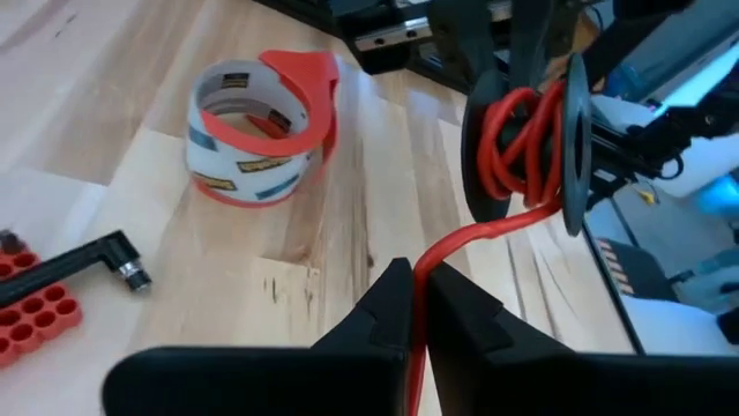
How do pixel column 721, row 238 and the spool at column 532, row 148 compare, which is closer to the camera? Answer: The spool at column 532, row 148.
From the camera, how far is pixel column 90, row 334? Answer: 17.2 cm.
From where this photo was taken, how far away is pixel column 184, row 187? Answer: 23.6 cm.
Camera distance of the red block at column 29, row 314? Answer: 15.4 cm.
which one closer to camera, pixel column 226, row 182 or pixel column 233, row 44? Answer: Pixel column 226, row 182.
what depth is pixel column 524, row 37 at Answer: 17.5 cm.
